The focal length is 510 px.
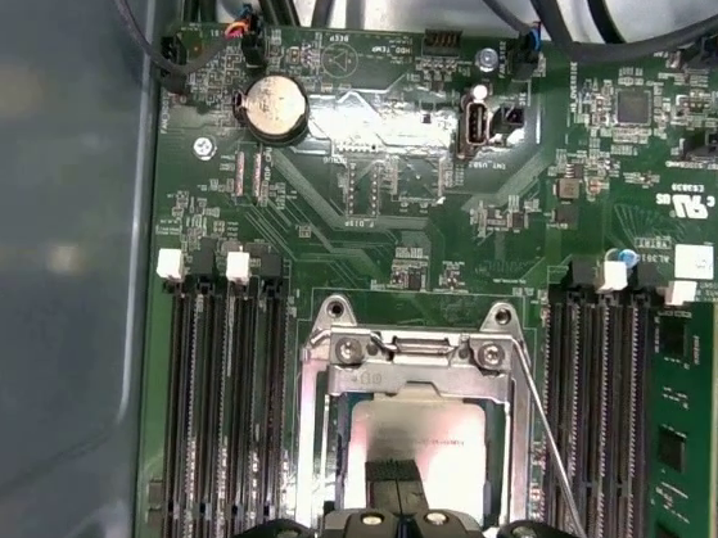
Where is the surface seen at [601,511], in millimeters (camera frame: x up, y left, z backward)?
(-79, -79, -164)

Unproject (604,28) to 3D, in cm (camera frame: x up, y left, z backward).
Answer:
(8.6, -8.8, -18.1)

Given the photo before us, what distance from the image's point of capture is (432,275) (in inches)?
6.73

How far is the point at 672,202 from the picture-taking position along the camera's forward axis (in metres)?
0.173

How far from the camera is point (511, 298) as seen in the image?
171 mm

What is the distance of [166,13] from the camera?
17.5 centimetres

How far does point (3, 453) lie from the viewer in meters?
0.105

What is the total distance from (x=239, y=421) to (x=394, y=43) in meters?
0.137

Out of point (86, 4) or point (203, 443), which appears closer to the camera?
point (86, 4)

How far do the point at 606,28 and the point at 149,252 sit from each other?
0.178m

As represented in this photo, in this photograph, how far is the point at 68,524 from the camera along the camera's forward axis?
0.132 metres

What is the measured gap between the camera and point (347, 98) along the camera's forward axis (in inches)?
6.83

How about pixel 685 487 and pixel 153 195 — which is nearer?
pixel 685 487

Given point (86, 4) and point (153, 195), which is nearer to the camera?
point (86, 4)

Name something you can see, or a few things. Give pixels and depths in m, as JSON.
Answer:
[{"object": "cpu", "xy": [442, 433], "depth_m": 0.160}, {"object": "motherboard socket", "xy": [411, 348], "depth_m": 0.163}]

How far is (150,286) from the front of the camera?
0.549 feet

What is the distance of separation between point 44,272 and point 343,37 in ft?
0.391

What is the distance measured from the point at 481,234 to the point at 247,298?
0.080 metres
